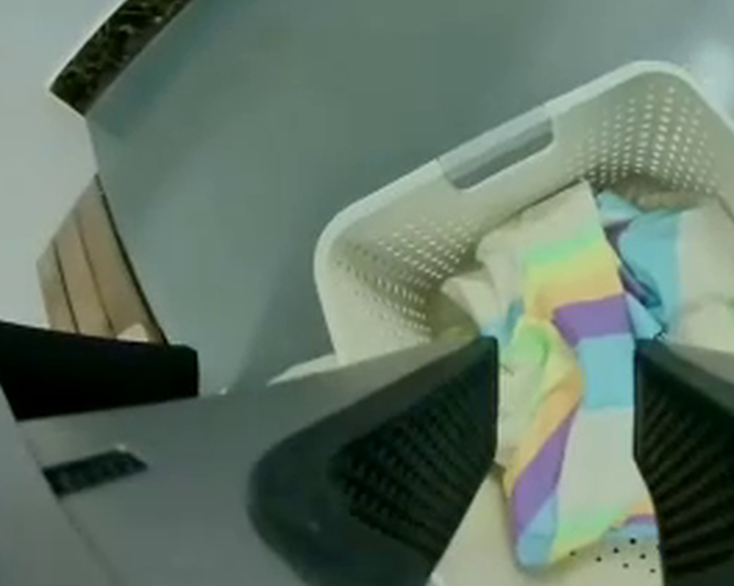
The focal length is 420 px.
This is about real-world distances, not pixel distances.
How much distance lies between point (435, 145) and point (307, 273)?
197 millimetres

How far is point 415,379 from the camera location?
0.097m

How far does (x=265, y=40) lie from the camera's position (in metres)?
0.638

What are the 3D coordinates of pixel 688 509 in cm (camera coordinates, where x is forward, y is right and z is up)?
(8.5, 6.9, -6.1)

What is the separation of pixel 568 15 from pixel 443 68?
0.561 feet

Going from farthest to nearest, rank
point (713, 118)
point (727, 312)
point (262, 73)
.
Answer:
point (262, 73), point (727, 312), point (713, 118)

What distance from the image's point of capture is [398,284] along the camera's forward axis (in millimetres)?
327

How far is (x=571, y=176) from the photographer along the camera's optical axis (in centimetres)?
25.9

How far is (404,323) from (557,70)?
0.311 metres

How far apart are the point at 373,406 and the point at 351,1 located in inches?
25.88

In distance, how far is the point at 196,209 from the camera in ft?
2.029

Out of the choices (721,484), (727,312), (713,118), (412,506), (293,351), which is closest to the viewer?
(721,484)

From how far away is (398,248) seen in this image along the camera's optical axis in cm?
29.8

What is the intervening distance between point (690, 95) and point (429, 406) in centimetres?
24.0

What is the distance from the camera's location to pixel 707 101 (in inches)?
6.77

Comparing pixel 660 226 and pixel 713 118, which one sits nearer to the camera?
pixel 713 118

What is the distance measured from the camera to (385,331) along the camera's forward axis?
30.5 cm

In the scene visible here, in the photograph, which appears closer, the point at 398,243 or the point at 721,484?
the point at 721,484

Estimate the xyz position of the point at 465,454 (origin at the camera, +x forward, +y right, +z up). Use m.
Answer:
(0.118, 0.024, -0.045)

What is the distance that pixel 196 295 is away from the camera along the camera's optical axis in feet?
1.917

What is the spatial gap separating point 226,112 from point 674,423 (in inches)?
27.02

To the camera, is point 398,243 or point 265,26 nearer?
point 398,243

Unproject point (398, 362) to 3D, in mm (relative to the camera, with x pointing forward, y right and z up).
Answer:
(105, 7, -16)
